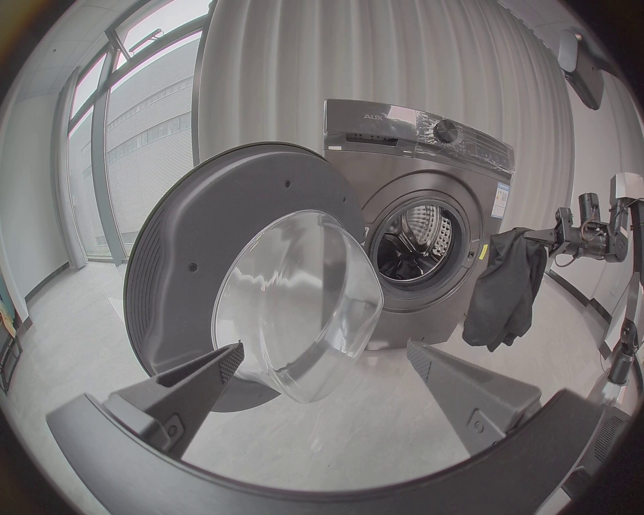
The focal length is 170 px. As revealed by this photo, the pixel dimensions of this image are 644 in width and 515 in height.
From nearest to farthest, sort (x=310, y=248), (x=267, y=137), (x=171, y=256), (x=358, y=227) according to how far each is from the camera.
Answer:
(x=171, y=256) < (x=310, y=248) < (x=358, y=227) < (x=267, y=137)

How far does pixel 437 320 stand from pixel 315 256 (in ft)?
2.044

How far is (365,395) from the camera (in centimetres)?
44.5

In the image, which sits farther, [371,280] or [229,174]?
[371,280]

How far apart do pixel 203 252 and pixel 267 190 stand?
3.29 inches

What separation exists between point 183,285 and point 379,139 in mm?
428

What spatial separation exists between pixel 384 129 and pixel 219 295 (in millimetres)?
430

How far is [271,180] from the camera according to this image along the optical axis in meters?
0.162

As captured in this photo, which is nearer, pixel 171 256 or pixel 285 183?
pixel 171 256

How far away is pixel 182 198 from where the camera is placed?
0.111 meters

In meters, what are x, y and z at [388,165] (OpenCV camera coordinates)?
(0.156, -0.213, 0.360)

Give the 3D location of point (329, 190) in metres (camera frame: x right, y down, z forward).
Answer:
(0.012, -0.096, 0.244)

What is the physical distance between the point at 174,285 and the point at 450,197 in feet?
1.900

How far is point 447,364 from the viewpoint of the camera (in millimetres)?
60

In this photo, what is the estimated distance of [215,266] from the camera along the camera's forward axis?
0.461 feet

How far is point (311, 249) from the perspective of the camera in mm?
251

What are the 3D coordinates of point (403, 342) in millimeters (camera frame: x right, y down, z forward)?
(343, 359, 641)

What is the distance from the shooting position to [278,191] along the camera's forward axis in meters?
0.174

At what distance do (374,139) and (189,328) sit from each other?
1.473ft

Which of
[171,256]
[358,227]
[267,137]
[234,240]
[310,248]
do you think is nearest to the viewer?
[171,256]

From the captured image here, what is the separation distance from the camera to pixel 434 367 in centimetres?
6.8

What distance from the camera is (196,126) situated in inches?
28.35

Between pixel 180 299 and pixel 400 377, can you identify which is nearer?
pixel 180 299
